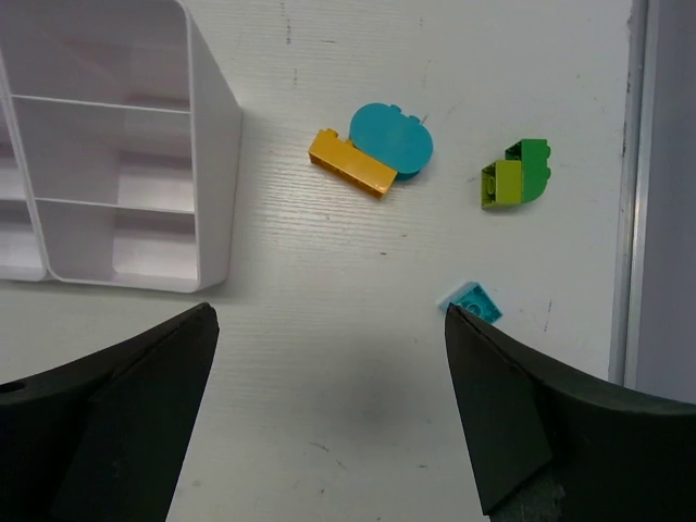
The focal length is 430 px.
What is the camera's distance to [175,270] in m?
0.331

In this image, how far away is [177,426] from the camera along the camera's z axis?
0.383 ft

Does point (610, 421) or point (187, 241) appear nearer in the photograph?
point (610, 421)

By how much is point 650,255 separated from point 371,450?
0.915 feet

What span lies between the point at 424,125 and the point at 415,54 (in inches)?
2.24

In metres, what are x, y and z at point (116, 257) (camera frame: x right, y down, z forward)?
(-0.180, -0.008, 0.329)

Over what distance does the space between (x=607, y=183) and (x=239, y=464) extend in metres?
0.374

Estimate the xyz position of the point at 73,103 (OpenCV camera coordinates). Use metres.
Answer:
(-0.143, -0.085, 0.220)

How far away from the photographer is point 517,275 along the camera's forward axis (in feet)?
1.124

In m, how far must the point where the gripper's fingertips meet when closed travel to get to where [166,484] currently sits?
0.070

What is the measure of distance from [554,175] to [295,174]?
0.683 ft

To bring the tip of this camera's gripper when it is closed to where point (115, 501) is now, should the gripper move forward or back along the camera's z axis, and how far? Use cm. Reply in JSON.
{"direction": "back", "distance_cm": 6.3}

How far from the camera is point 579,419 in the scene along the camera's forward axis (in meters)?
0.064

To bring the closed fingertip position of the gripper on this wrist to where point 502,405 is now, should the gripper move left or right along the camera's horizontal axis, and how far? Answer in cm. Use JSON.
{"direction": "right", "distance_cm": 4.1}

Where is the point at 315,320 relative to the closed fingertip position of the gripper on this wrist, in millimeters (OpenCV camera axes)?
(-19, 25, 188)

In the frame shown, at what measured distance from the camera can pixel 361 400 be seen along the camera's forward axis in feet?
1.116

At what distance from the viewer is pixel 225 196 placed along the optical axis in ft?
0.995

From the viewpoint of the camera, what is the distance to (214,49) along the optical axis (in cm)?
33.2

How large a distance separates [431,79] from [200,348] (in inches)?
11.47

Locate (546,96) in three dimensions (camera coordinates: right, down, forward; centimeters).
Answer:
(16.0, -13.8, 34.1)

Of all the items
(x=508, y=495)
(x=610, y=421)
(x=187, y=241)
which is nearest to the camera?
(x=610, y=421)

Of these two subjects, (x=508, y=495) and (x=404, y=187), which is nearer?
(x=508, y=495)

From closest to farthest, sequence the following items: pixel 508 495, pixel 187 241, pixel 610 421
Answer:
1. pixel 610 421
2. pixel 508 495
3. pixel 187 241

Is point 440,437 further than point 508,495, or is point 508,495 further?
point 440,437

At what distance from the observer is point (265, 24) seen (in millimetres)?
333

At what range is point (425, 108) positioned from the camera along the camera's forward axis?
33.8 centimetres
